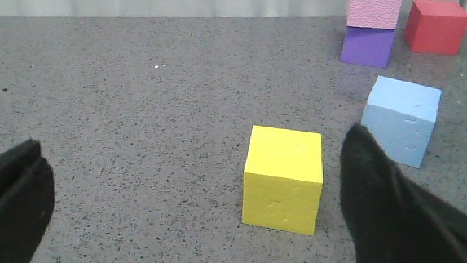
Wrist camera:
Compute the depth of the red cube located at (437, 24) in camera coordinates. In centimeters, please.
about 56.2 cm
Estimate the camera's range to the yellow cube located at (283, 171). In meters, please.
about 0.312 m
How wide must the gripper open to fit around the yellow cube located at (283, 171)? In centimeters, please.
about 5.8 cm
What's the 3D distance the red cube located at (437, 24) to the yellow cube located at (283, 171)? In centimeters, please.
about 39.3 cm
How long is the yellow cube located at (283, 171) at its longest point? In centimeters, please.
about 8.3 cm
